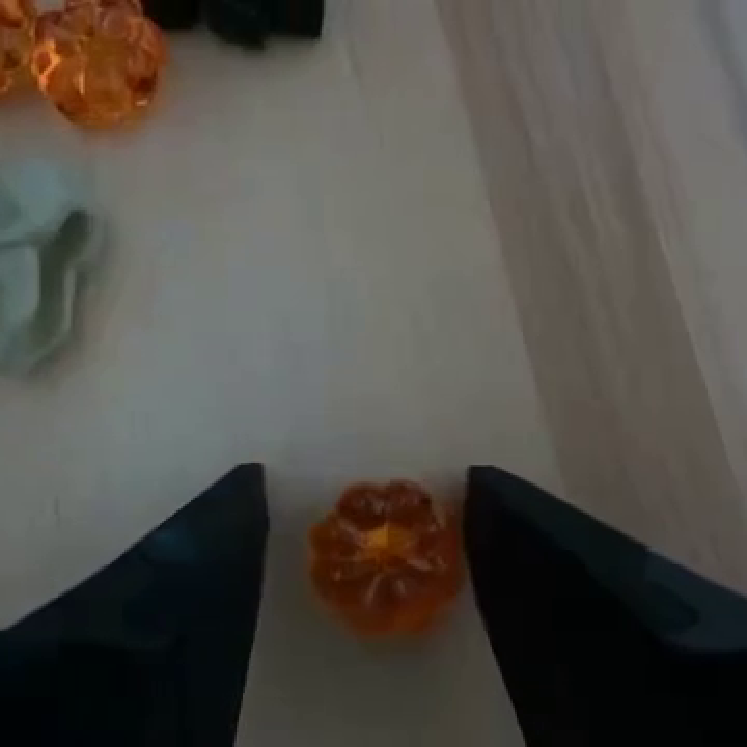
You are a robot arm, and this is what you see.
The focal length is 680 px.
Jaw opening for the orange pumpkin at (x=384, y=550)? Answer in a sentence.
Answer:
The span of the orange pumpkin at (x=384, y=550) from edge to edge is 0.022 m.
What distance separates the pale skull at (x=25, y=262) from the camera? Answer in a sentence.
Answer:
The camera is separated from the pale skull at (x=25, y=262) by 0.104 m.
